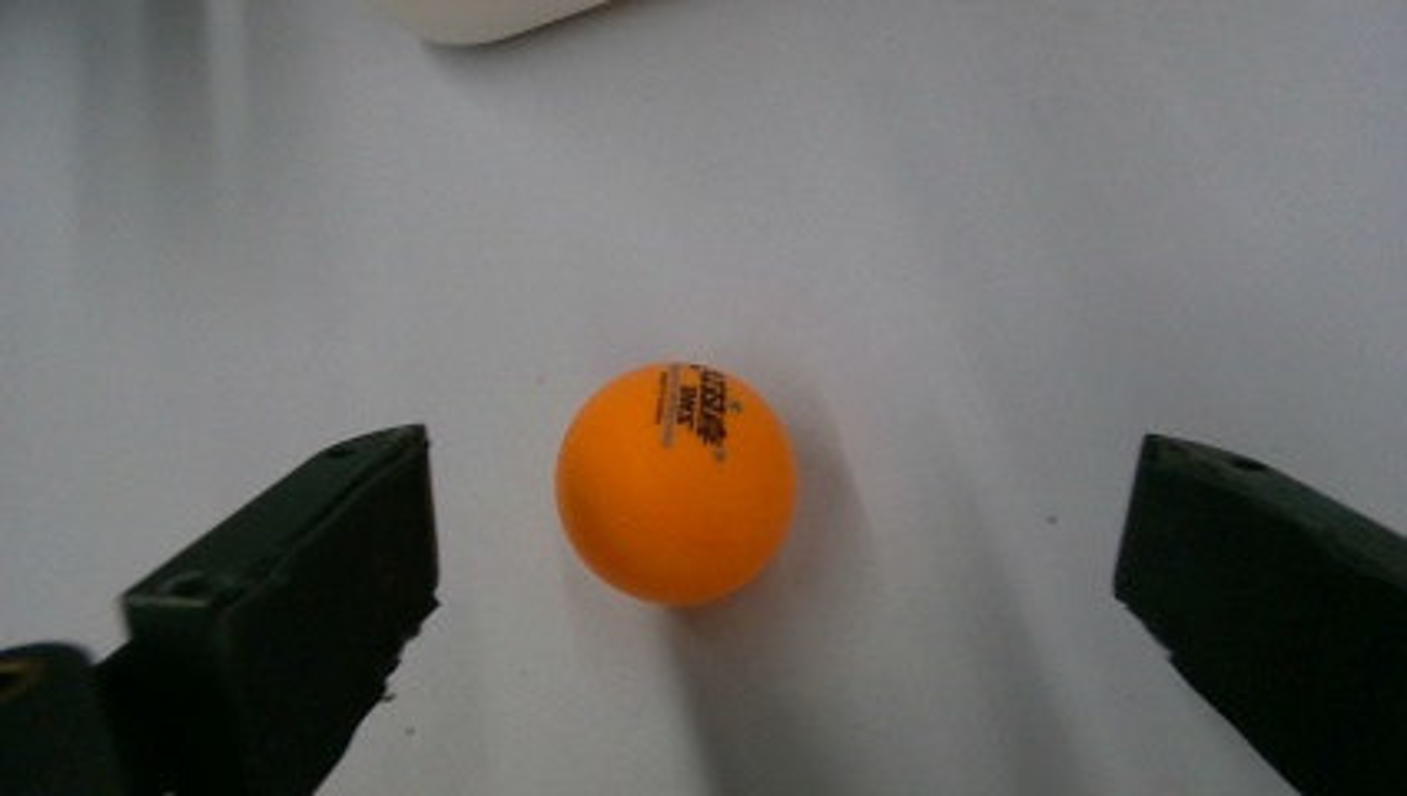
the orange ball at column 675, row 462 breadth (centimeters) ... 3.8
